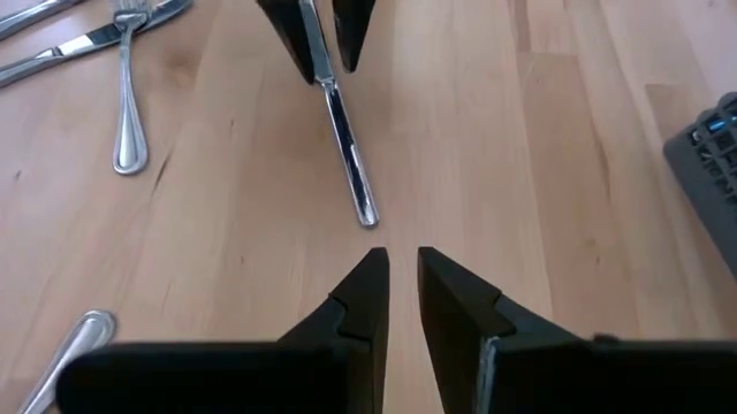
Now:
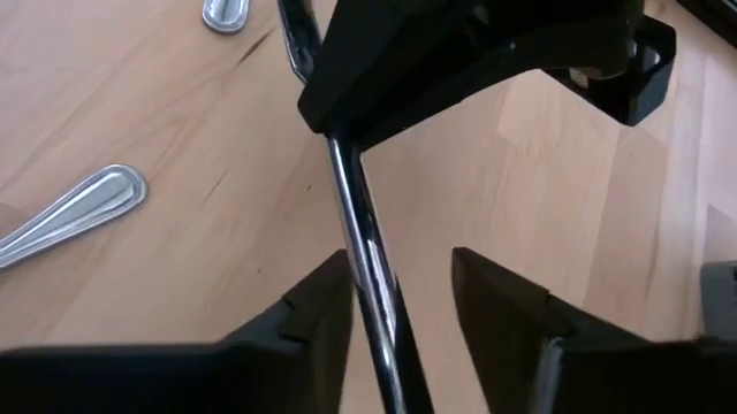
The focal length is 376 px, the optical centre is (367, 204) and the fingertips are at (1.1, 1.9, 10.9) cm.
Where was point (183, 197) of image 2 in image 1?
[145, 314]
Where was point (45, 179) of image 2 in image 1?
[41, 347]
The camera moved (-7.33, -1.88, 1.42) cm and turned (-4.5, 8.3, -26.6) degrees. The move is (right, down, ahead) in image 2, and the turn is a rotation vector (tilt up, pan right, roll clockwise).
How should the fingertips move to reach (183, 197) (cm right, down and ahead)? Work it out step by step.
Same point in image 1: (145, 314)
Lens distortion: small
Without the rotation = (145, 314) rotated by (4.5, -8.3, 26.6) degrees = (45, 159)
Disparity in x = 45 - 183 = -138 px
Pixels from centre = 45 - 367 = -322 px
Depth = (focal length · move right - pixels from centre · move ahead) / disparity = (376 · (-7.33) - (-322) · 1.42) / (-138) = (-2756.08 - (-457.24)) / (-138) = -2298.84 / (-138) = 16.7 cm
Right of the camera = (x - centre x) · depth / focal length = (183 - 367) · 16.7 / 376 = -8.2 cm
Down from the camera = (y - centre y) · depth / focal length = (197 - 204) · 16.7 / 376 = -0.3 cm
Offset = (right, down, depth) - fingertips = (-8.2, -0.3, 16.7) - (1.1, 1.9, 10.9) = (-9.3, -2.2, 5.8) cm
Between the fingers? no
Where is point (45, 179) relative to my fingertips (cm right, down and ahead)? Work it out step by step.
Same point in image 1: (41, 347)
Lens distortion: small
Without the rotation = (41, 347) rotated by (4.5, -8.3, 26.6) degrees = (-93, 139)
Disparity in x = -93 - 45 = -138 px
Pixels from centre = -93 - 367 = -460 px
Depth = (focal length · move right - pixels from centre · move ahead) / disparity = (376 · (-7.33) - (-460) · 1.42) / (-138) = (-2756.08 - (-653.2)) / (-138) = -2102.88 / (-138) = 15.2 cm
Right of the camera ≈ -13.2 cm
Down from the camera ≈ -1.0 cm
Offset = (right, down, depth) - fingertips = (-13.2, -1.0, 15.2) - (1.1, 1.9, 10.9) = (-14.3, -2.9, 4.3) cm
Between the fingers? no
